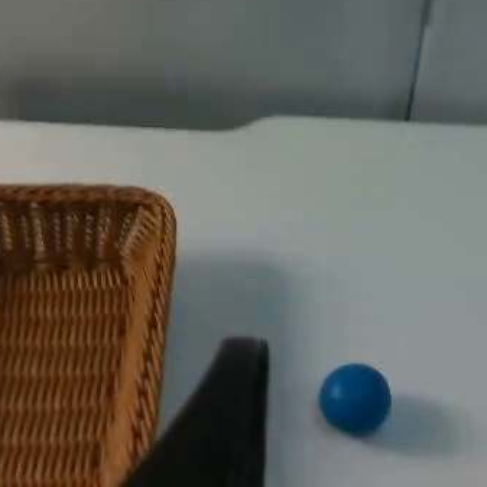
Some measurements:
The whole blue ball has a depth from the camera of 51.9 centimetres.
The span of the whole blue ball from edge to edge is 4.3 centimetres.
